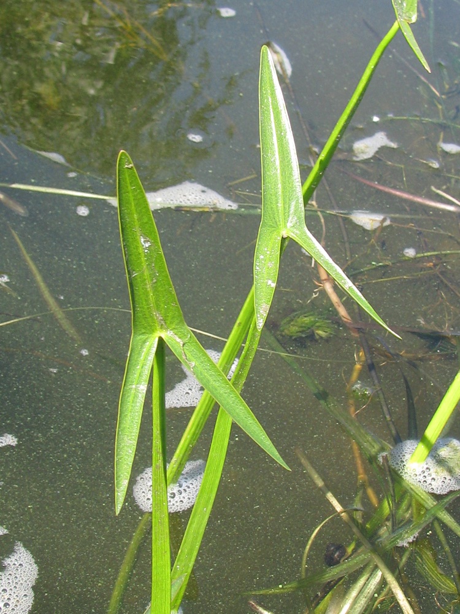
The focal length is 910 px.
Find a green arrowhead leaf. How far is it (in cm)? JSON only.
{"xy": [156, 326], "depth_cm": 39.1}
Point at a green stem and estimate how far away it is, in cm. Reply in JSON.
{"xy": [346, 116], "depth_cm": 44.3}
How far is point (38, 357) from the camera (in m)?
0.593
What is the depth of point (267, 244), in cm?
42.1
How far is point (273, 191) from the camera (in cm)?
43.3
